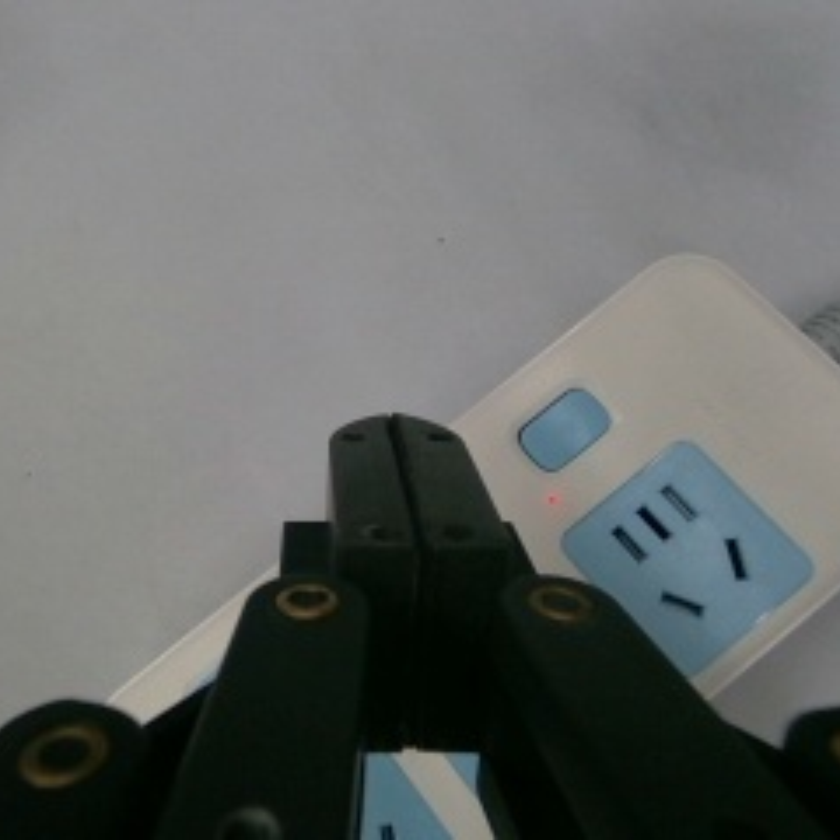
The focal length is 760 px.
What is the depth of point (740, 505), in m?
0.14
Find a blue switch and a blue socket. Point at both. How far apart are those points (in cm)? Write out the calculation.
Blue switch: pixel (565, 428), depth ≈ 15.5 cm
Blue socket: pixel (691, 558), depth ≈ 14.4 cm
Gap across the image ≈ 3.2 cm
Depth gap = 15.5 - 14.4 = 1.1 cm
Straight-line distance = sqrt(gap across the image^2 + depth gap^2) = sqrt(3.2^2 + 1.1^2) = 3.4 cm
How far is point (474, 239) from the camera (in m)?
0.20
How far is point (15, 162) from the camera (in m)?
0.23
